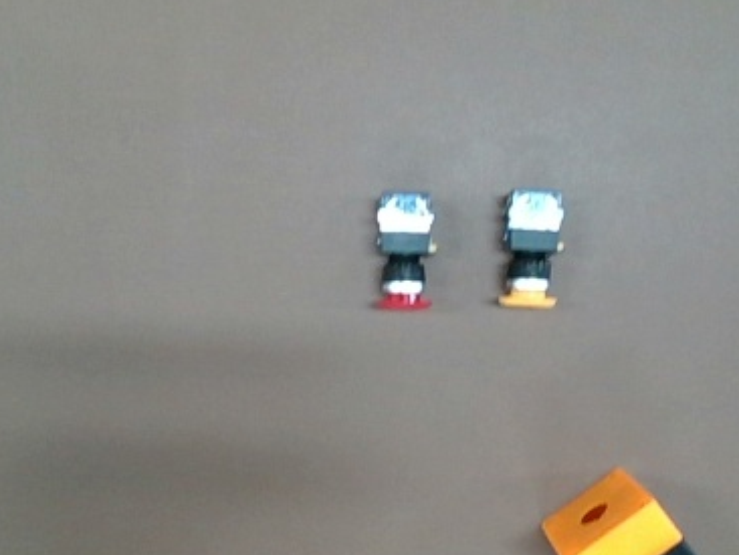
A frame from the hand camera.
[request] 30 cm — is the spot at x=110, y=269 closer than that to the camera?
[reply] no
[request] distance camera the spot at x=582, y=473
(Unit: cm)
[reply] around 55.7 cm
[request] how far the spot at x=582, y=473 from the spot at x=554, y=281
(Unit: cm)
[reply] around 14.1 cm
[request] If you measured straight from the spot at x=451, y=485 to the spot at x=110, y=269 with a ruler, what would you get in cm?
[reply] around 28.8 cm
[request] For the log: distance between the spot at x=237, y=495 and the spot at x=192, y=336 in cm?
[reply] around 12.1 cm
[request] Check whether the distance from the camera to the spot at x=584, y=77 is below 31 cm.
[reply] no
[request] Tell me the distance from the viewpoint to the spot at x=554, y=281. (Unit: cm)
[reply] around 55.0 cm
